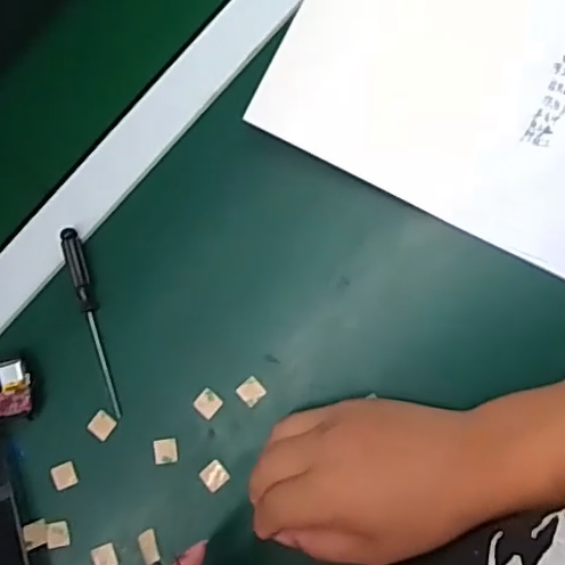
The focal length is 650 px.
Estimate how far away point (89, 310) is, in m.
0.446
